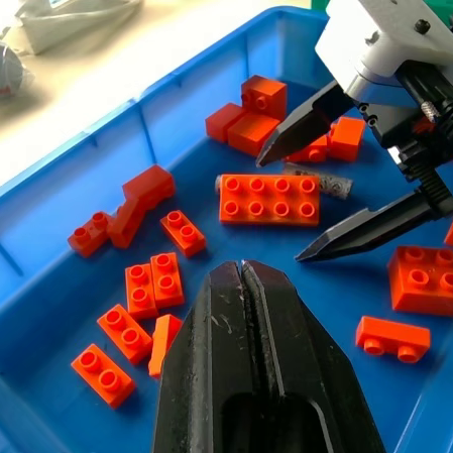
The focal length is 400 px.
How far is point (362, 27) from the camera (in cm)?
13.9
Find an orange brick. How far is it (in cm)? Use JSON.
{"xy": [110, 382], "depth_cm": 18.0}
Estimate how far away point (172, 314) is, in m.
0.206
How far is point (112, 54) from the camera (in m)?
0.413
